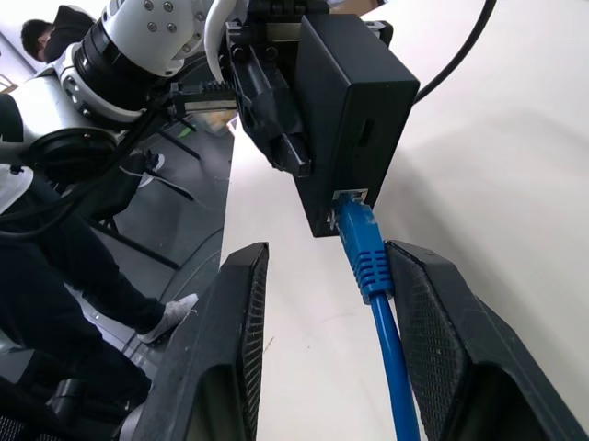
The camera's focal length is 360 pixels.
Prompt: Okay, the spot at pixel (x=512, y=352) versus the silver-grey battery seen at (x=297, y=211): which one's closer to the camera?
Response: I can't spot any silver-grey battery.

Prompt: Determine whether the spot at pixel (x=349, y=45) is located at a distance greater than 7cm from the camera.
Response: yes

